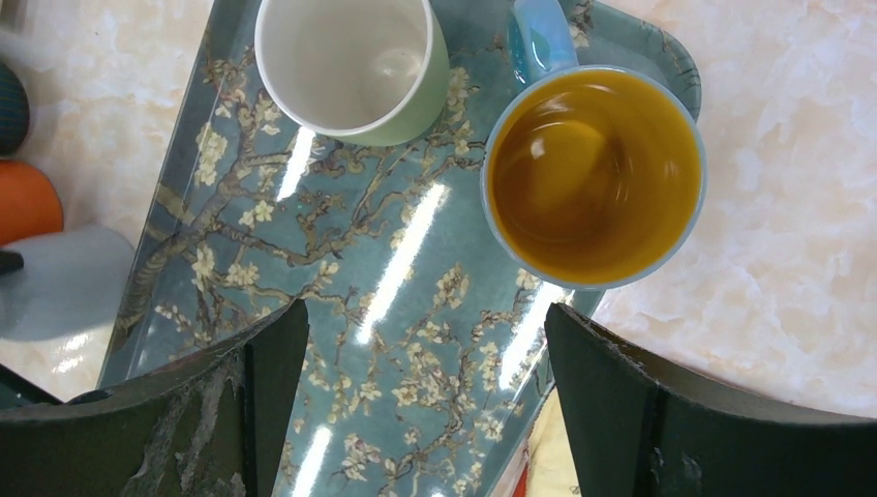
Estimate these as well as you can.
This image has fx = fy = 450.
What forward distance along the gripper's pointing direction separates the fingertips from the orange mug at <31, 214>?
0.158 metres
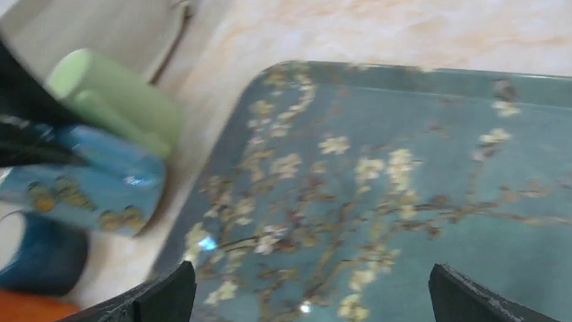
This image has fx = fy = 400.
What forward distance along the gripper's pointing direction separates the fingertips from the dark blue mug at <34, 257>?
0.127 metres
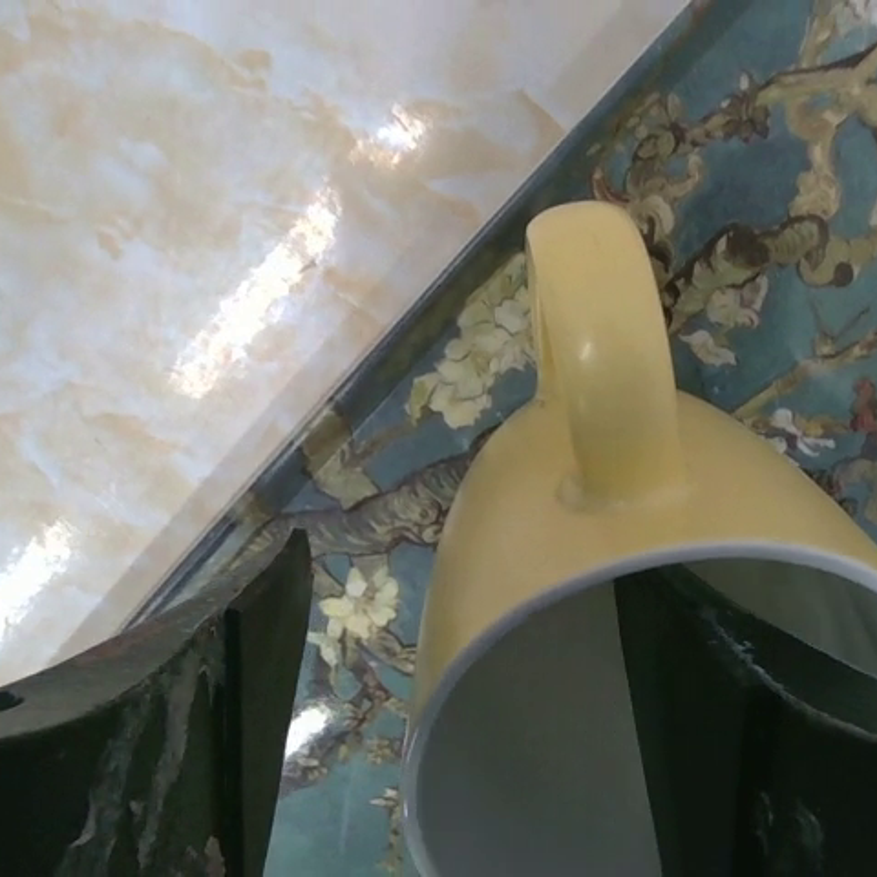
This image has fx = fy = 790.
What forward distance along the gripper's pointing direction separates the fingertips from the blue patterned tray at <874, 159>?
0.079 metres
